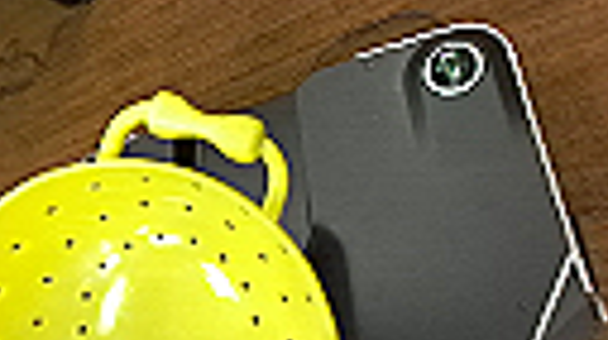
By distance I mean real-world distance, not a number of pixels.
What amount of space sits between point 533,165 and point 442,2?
0.413 metres

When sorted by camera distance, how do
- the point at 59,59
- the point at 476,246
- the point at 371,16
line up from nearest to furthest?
the point at 476,246 < the point at 371,16 < the point at 59,59

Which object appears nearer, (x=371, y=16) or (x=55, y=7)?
(x=371, y=16)

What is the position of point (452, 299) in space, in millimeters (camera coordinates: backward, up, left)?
(-394, -116, -132)

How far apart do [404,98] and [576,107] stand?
12.32 inches

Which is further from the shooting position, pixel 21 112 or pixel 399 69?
pixel 21 112

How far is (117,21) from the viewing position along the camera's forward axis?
1.001 m

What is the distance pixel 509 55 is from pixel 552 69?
0.845 feet

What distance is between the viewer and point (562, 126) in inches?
24.37

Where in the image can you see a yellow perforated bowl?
(126,299)

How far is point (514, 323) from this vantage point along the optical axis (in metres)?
0.366

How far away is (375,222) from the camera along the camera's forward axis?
0.441 metres

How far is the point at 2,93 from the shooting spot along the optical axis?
1.087 metres

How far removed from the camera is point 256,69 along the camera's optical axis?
836 mm

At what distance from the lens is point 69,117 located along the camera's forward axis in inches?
39.35

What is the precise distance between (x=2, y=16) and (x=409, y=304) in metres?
1.285

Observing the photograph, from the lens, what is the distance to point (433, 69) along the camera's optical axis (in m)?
0.451

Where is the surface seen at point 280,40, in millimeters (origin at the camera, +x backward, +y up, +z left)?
(-836, 248, 47)
